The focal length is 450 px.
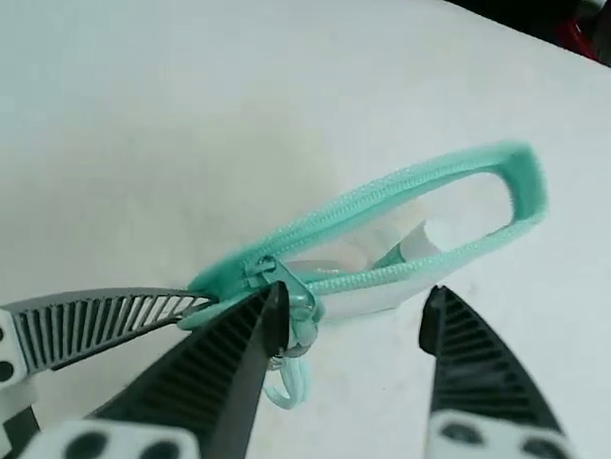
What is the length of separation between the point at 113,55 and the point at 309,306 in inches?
13.77

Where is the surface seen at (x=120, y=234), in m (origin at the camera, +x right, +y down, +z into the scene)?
(-0.143, 0.003, 0.357)

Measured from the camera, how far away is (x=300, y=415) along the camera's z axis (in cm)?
32.7

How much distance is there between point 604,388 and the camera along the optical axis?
1.092 feet

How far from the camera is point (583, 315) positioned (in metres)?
0.347

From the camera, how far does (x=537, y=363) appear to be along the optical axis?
337 mm

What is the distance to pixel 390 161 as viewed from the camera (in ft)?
1.240

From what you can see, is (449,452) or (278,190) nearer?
(449,452)

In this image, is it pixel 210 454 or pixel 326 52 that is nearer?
pixel 210 454

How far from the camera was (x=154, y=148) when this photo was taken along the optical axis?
376 millimetres

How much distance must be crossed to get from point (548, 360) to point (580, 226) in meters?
0.111

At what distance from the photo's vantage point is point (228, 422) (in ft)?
0.298

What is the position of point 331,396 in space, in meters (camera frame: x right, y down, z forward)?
(0.019, 0.120, 0.329)

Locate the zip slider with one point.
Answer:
(266, 270)

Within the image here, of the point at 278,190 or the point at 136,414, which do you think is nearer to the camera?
the point at 136,414

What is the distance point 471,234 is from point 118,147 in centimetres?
29.4

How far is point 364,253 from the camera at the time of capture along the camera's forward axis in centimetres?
35.6

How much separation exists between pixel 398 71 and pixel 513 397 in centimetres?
36.2
